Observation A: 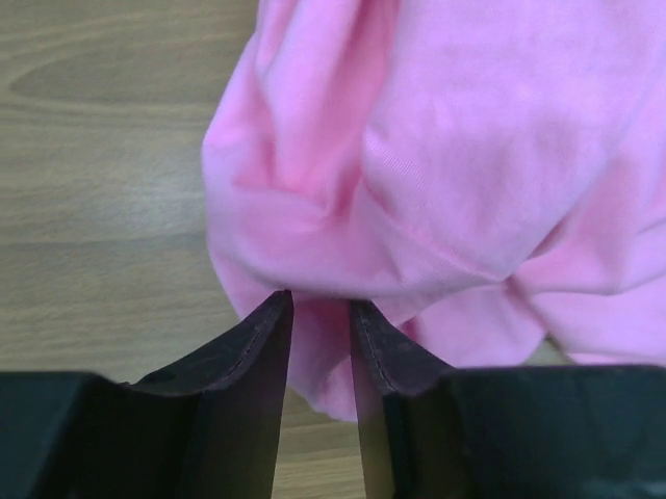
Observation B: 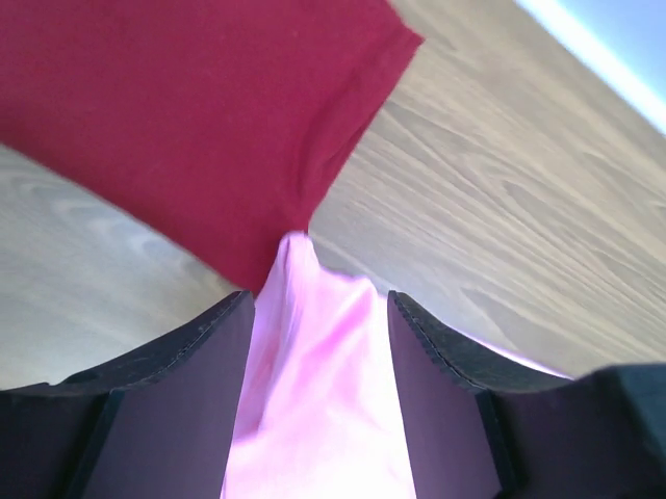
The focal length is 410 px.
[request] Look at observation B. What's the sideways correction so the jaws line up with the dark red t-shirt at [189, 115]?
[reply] Left 0.084 meters
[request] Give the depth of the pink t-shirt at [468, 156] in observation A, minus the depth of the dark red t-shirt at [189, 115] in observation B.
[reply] -0.146 meters
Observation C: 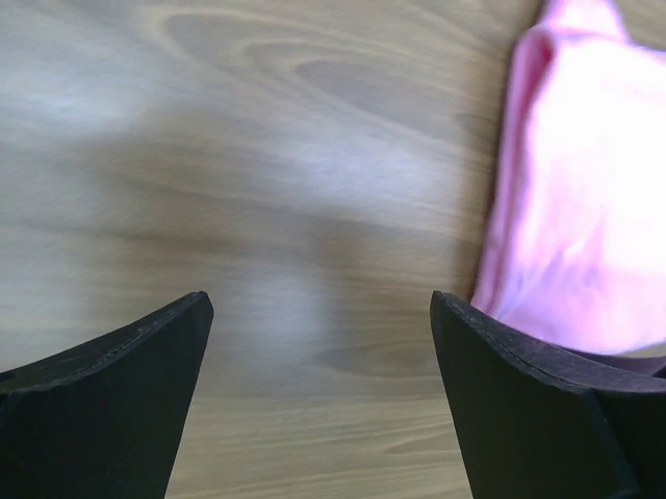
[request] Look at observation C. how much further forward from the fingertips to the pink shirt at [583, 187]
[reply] 0.112 meters
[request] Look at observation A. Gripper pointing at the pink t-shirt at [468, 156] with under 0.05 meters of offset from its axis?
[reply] No
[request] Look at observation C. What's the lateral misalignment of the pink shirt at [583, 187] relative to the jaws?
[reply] Right 0.163 meters
